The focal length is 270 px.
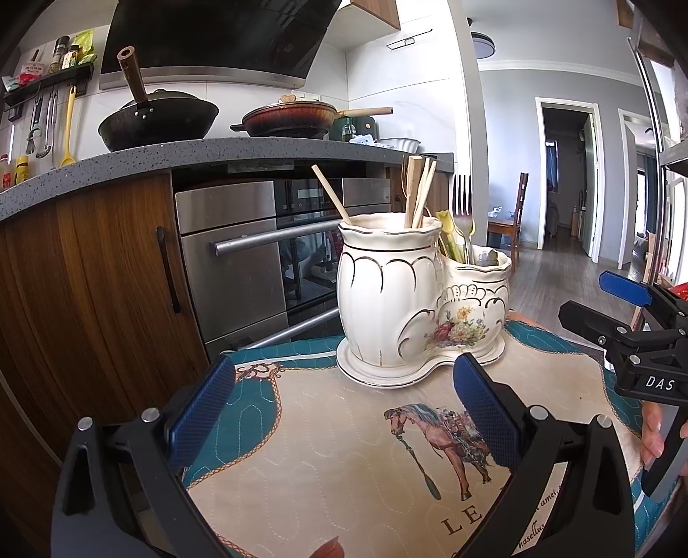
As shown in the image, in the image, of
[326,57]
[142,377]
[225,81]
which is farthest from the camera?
[326,57]

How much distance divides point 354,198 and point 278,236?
269 millimetres

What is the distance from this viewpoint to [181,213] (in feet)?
1.282

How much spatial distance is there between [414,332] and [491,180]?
371.3 cm

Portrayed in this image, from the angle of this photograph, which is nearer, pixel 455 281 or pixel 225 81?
pixel 455 281

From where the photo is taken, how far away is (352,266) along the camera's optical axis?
0.675ft

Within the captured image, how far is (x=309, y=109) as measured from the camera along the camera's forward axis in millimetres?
701

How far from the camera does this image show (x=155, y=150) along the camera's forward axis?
0.308 m

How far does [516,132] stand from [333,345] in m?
3.749

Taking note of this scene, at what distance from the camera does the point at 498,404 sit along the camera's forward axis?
6.6 centimetres

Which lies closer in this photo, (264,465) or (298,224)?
(264,465)

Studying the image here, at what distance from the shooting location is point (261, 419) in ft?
0.666

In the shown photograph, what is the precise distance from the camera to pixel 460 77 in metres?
0.823

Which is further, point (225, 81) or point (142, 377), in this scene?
point (225, 81)

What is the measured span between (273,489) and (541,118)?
3.958 metres

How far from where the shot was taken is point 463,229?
265 mm

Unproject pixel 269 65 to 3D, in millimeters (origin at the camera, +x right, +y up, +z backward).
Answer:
(-308, 897, -838)

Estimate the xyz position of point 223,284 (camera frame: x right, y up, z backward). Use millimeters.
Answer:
(-229, -9, -478)

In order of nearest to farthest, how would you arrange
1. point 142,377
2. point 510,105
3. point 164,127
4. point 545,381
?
1. point 545,381
2. point 142,377
3. point 164,127
4. point 510,105

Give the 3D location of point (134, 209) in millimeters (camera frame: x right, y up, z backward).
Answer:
(-336, 113, -327)

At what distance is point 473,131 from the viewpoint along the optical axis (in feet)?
3.059

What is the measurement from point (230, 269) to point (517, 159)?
3660mm

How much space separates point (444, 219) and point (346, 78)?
56.78 inches
